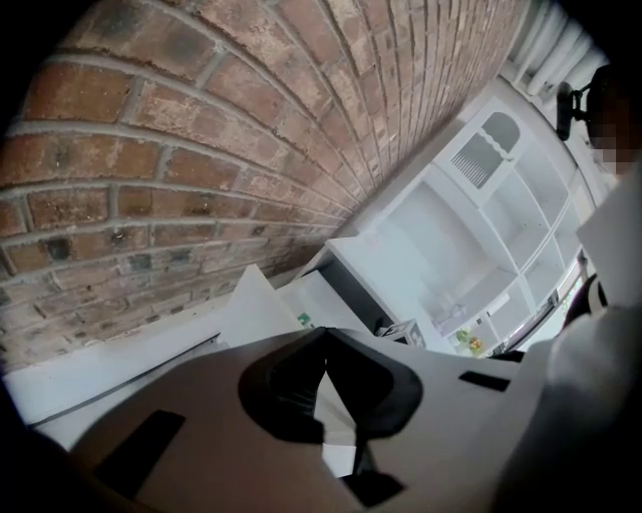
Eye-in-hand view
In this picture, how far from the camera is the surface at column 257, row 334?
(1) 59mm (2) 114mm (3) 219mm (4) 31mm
(3) 219mm
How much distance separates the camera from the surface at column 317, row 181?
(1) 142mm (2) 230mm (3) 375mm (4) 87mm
(3) 375mm
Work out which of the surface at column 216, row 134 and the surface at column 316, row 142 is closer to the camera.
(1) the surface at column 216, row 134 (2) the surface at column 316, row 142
(1) the surface at column 216, row 134
